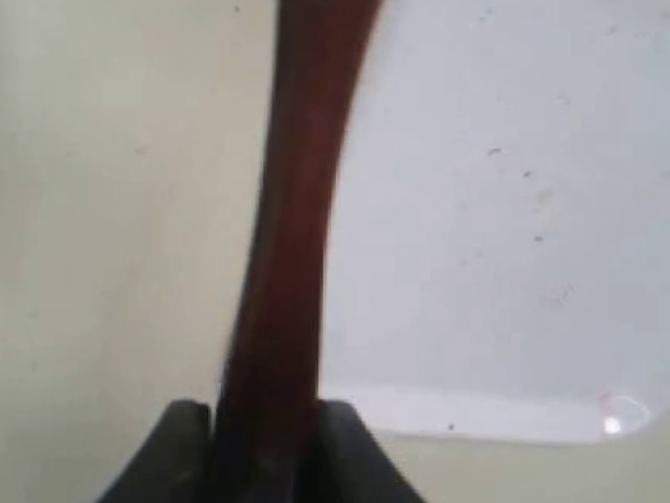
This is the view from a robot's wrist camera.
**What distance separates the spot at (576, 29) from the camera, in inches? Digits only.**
9

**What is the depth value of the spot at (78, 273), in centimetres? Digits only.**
25

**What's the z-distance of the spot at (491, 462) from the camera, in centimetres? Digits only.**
36

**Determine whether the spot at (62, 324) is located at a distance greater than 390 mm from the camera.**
no

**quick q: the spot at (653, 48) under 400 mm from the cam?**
yes

